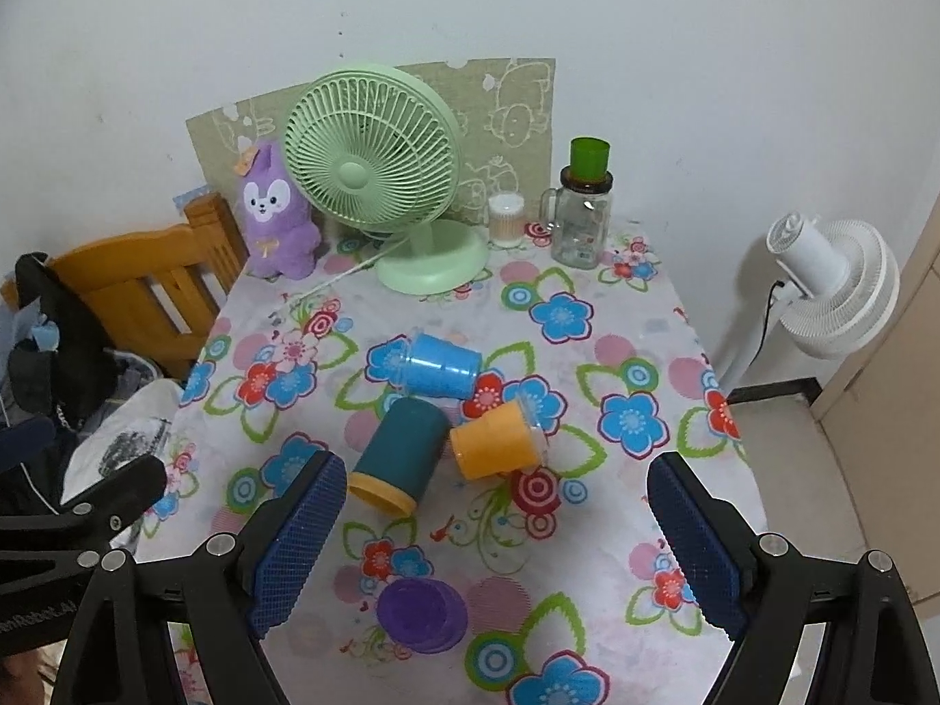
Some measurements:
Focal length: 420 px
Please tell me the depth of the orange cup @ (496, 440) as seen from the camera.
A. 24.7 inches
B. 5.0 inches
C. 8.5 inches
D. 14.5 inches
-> D. 14.5 inches
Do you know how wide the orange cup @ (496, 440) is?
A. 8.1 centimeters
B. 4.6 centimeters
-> A. 8.1 centimeters
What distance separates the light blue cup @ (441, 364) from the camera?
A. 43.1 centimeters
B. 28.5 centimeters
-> A. 43.1 centimeters
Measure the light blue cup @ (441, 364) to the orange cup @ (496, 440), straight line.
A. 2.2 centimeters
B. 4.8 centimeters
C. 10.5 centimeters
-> C. 10.5 centimeters
